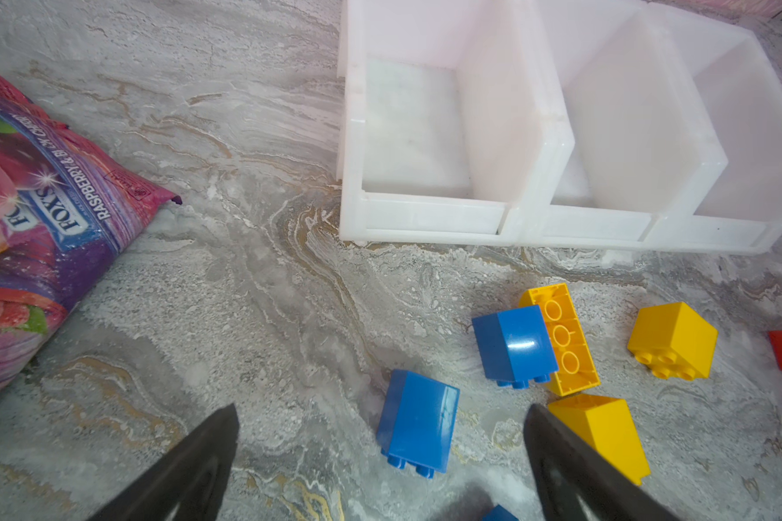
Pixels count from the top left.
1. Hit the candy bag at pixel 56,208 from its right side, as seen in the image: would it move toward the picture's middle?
no
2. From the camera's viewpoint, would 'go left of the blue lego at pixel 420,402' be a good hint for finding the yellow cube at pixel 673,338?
no
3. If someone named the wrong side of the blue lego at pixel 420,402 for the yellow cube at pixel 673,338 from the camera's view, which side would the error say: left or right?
left
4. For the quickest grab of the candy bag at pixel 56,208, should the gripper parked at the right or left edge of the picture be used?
left
